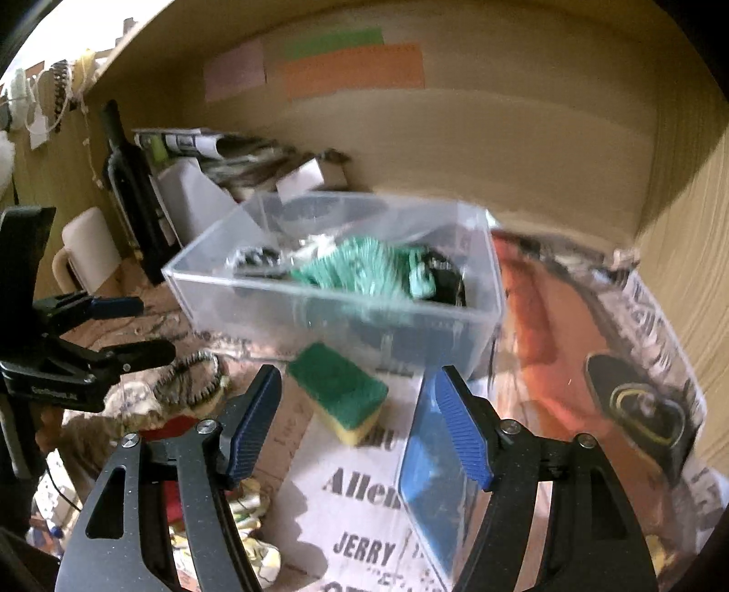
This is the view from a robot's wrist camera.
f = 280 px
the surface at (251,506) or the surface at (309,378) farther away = the surface at (309,378)
